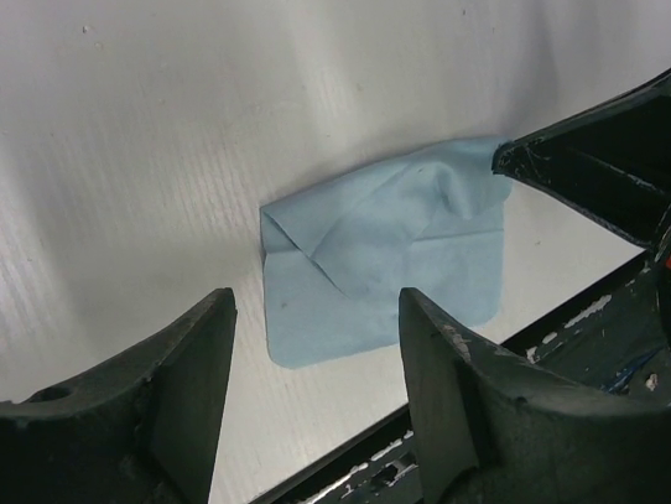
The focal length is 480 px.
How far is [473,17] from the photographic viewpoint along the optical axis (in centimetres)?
23.0

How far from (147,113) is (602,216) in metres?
0.192

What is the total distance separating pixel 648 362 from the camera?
0.343 m

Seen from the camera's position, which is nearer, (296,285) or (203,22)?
(203,22)

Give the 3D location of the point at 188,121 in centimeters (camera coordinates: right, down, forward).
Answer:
(-5.3, -4.7, 17.0)

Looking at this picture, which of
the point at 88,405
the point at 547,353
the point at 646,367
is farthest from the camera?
the point at 646,367

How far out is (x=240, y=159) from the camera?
18.2 centimetres

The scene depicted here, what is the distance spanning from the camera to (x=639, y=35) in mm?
298

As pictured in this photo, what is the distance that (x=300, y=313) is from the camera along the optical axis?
0.669ft

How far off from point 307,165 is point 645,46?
251mm

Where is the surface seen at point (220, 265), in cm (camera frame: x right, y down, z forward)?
(-4.4, 0.5, 18.4)

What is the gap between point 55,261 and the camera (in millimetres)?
155

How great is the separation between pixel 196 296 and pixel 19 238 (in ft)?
0.201

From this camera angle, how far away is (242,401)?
0.196 m

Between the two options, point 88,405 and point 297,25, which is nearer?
point 88,405

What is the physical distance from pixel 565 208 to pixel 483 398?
242mm

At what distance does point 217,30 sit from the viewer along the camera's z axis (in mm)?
171

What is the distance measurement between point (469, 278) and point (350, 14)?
13.9 centimetres

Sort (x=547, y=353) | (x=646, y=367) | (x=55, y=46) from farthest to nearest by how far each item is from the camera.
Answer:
(x=646, y=367) > (x=547, y=353) > (x=55, y=46)

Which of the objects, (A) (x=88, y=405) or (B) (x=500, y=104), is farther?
(B) (x=500, y=104)

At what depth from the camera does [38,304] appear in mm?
154

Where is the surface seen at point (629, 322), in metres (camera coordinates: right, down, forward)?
(0.197, 0.047, 0.328)

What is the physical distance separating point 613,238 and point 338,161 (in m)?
0.210
